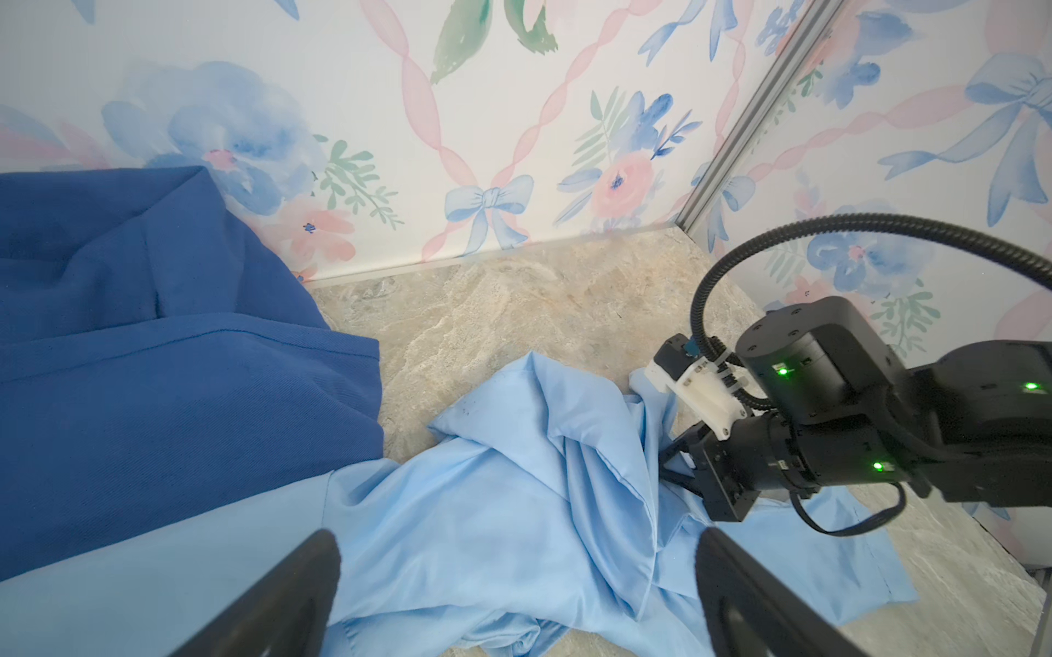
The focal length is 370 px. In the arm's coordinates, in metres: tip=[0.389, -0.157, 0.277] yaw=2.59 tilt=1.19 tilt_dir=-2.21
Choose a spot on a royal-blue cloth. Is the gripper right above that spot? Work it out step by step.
Royal-blue cloth: pixel (188, 393)
Where the gripper would land: (442, 632)
Offset right in the image: about -0.195 m
Offset up in the image: about 0.119 m
Image right, in the arm's axes = (cos(yaw), sin(yaw)) = (cos(2.59), sin(2.59)) = (-0.852, 0.524)
Image up, in the arm's axes = (-sin(yaw), cos(yaw)) = (-0.524, -0.852)
Move = offset right * image right + offset up * image up = -0.195 * (-0.852, 0.524) + 0.119 * (-0.524, -0.852) = (0.104, -0.204) m
New position = tip + move = (0.389, -0.157) + (0.104, -0.204) = (0.493, -0.361) m
Length of the move = sqrt(0.104^2 + (-0.204)^2) = 0.229 m
Lined up (within 0.02 m)? 0.229 >= 0.02, so no
